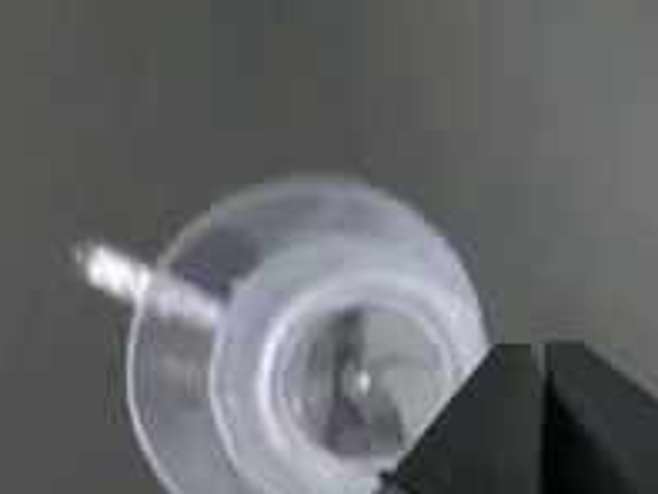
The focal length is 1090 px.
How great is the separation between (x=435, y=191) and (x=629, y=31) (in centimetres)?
7.1

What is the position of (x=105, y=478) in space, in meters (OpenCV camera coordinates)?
(-0.060, 0.063, 0.305)

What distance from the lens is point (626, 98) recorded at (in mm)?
294

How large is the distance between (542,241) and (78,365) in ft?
0.440

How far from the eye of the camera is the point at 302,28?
319 mm

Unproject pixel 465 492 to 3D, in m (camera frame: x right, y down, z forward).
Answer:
(0.009, 0.016, 0.072)

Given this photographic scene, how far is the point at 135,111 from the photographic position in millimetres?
325

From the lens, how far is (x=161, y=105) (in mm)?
323

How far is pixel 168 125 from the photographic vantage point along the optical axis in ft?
1.056

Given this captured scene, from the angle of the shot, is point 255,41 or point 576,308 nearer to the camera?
point 576,308

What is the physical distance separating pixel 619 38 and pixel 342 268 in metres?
0.101

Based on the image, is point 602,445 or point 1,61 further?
point 1,61

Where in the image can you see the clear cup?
[302, 398]

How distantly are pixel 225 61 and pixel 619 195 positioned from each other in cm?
12.1

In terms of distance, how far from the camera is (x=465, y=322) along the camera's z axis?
290 mm

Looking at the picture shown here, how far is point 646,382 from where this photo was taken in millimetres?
279

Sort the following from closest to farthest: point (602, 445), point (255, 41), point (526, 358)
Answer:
1. point (602, 445)
2. point (526, 358)
3. point (255, 41)

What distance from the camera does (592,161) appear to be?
0.961 feet
